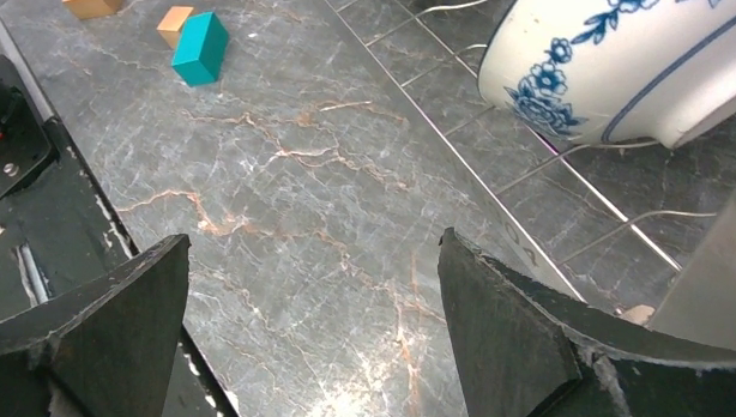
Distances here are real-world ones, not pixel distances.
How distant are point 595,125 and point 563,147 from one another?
0.315ft

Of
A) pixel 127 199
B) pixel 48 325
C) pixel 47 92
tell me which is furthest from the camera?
pixel 47 92

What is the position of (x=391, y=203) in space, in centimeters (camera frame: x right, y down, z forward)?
(1.2, -0.3, 28.3)

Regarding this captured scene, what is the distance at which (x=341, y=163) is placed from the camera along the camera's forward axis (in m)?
0.306

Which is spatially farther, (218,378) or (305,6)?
(305,6)

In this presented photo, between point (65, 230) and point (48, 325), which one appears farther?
point (65, 230)

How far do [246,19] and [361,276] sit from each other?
24.4 centimetres

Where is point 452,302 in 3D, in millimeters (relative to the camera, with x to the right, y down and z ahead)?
(21, 24, 135)

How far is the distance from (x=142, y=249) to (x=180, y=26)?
0.178 m

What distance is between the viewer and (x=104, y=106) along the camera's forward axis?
1.321 feet

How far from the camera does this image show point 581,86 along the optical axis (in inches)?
6.40

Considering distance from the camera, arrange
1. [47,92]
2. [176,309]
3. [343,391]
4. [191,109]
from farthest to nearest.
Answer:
[47,92] → [191,109] → [343,391] → [176,309]

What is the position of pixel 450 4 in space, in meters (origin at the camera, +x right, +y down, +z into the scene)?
(0.053, -0.134, 0.340)

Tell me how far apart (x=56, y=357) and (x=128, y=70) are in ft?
1.330

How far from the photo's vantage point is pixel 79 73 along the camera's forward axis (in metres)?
0.437

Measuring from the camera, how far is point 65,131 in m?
0.405

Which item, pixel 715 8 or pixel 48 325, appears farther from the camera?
pixel 715 8

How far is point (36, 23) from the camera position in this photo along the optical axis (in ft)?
1.670

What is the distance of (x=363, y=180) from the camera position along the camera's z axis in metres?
0.296

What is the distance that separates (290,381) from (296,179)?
11.7 centimetres

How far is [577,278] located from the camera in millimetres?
239

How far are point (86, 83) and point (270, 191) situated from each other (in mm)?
240

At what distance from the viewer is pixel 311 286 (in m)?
0.274
